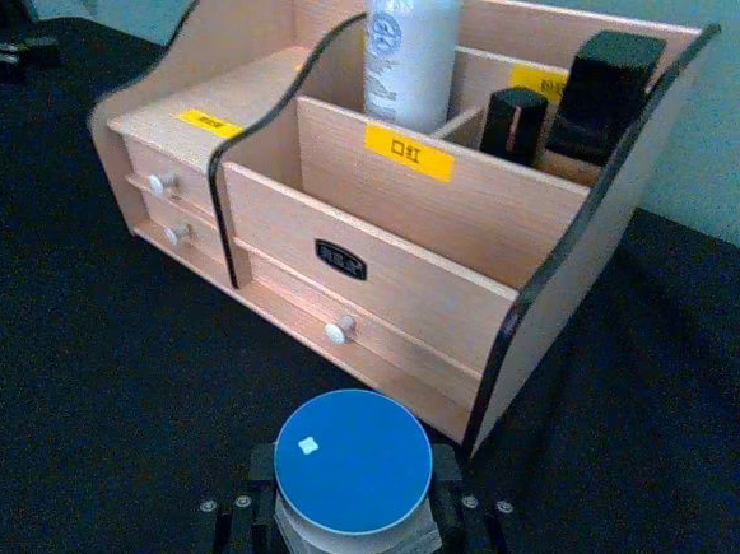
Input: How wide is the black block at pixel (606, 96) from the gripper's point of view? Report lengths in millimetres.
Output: It measures about 30 millimetres.
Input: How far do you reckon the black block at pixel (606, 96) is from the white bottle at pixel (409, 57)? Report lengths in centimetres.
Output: Best guess: 9 centimetres.
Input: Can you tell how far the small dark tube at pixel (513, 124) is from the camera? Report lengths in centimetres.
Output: Its depth is about 22 centimetres.
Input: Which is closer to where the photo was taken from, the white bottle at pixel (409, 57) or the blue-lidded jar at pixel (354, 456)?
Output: The blue-lidded jar is in front.
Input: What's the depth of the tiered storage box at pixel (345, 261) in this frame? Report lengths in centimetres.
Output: The depth is 23 centimetres.
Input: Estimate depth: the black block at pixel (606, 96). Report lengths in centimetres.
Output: 19 centimetres or so.
